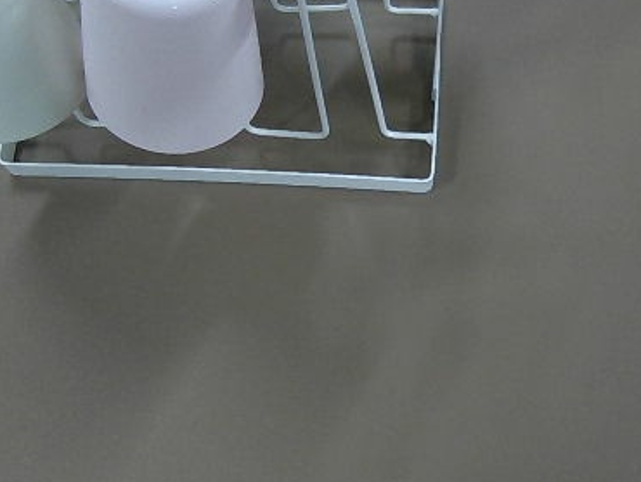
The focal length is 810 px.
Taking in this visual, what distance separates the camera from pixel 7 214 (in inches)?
17.30

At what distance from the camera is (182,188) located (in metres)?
0.44

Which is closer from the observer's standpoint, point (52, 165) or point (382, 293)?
point (382, 293)

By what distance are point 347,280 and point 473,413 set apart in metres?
0.09

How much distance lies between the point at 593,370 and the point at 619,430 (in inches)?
1.22

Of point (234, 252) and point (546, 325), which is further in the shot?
point (234, 252)

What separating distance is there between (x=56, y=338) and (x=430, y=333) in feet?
0.61

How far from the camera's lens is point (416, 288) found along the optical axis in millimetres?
407

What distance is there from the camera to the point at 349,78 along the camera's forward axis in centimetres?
44.7

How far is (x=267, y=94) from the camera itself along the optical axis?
17.70 inches

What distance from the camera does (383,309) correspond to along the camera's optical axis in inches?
15.94

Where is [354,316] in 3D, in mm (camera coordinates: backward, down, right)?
(-405, 38, 17)

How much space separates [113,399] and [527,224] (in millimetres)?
225

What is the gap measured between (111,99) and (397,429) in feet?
0.65

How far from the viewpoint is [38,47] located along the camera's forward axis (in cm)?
32.9

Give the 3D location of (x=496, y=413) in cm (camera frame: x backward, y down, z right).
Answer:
(-38.3, 8.4, 8.5)

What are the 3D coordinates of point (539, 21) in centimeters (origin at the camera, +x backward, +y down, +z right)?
(-45.0, -12.5, 12.5)

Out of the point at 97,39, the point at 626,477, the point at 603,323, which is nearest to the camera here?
the point at 97,39

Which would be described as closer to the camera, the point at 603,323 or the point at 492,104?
the point at 603,323

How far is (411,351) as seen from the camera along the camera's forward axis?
15.62 inches

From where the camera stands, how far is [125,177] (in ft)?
1.44

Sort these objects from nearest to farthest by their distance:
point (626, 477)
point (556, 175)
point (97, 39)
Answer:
point (97, 39)
point (626, 477)
point (556, 175)

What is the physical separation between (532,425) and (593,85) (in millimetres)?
190
